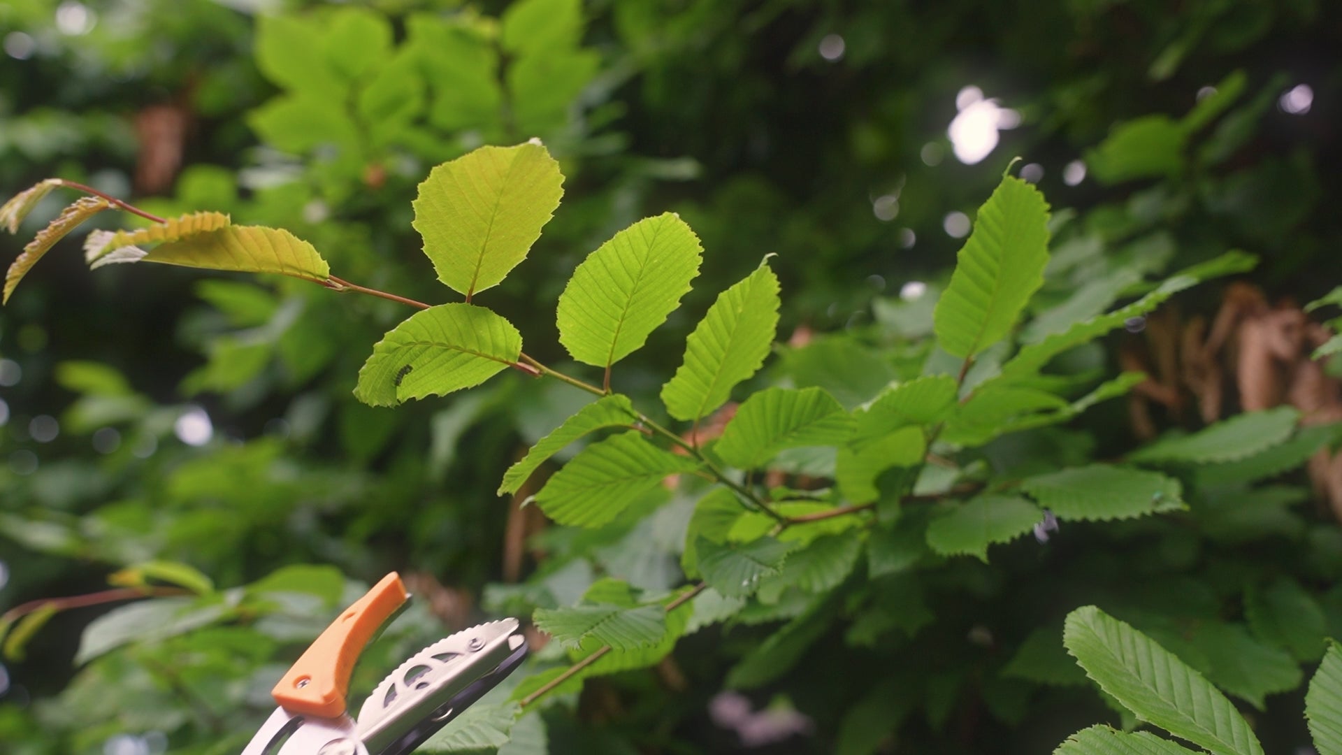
Input: The brown twig near (113,200) or the yellow-green young leaf near (994,270): which one is nearer the camera?
Output: The brown twig
Input: Estimate the distance from the camera to the orange handle grip near (338,653). Roughly is fine.
Output: 34 cm
Input: Depth-wise, which is further back, the spot at pixel (434,333) or the spot at pixel (1215,595)?
Output: The spot at pixel (1215,595)
Input: I'm checking: the spot at pixel (737,517) further than 70 cm from the camera?
Output: No
Input: Please estimate how far the brown twig near (113,200) lies from the orange handle grip near (338,653). Roughly is fine.
Output: 16 cm
